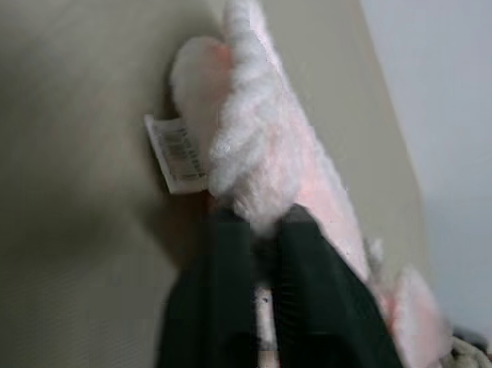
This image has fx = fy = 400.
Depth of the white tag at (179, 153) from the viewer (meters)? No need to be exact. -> Close to 0.12 m.
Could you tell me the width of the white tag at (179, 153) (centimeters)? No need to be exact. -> I'd say 1 cm.
